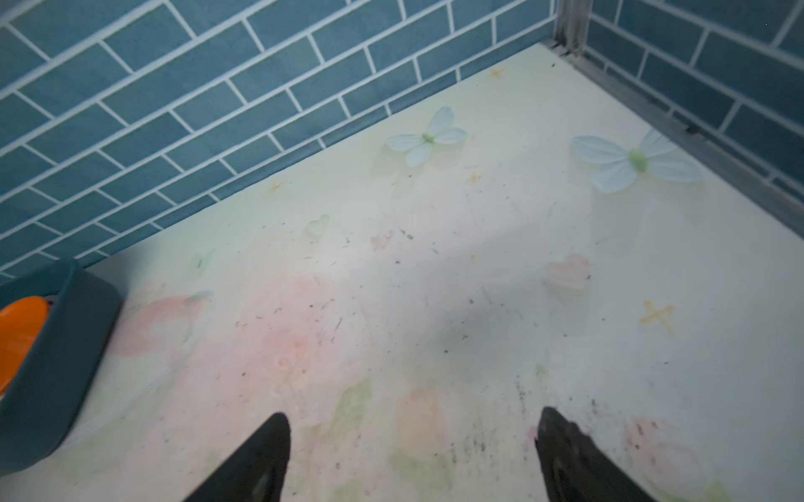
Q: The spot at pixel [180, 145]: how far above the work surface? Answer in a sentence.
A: Measured up from the work surface, the spot at pixel [180, 145] is at 3.3 inches.
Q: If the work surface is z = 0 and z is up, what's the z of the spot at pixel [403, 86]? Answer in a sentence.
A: Measured up from the work surface, the spot at pixel [403, 86] is at 0.7 inches.
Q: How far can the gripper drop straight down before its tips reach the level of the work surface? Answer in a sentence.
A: To bring its tips level with the work surface, the hand must descend 6.0 inches.
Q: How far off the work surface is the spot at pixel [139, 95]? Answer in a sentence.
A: Relative to the work surface, the height of the spot at pixel [139, 95] is 6.1 inches.
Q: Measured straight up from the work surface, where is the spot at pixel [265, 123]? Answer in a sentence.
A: Relative to the work surface, the height of the spot at pixel [265, 123] is 2.3 inches.
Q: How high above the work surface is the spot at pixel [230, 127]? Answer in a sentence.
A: Relative to the work surface, the height of the spot at pixel [230, 127] is 3.0 inches.
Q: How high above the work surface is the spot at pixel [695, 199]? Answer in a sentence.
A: Measured up from the work surface, the spot at pixel [695, 199] is at 0.0 inches.
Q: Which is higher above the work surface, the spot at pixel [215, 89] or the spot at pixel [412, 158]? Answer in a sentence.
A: Of the spot at pixel [215, 89] and the spot at pixel [412, 158], the spot at pixel [215, 89] is higher.
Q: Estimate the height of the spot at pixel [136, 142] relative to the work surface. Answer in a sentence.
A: The spot at pixel [136, 142] is 4.4 inches above the work surface.
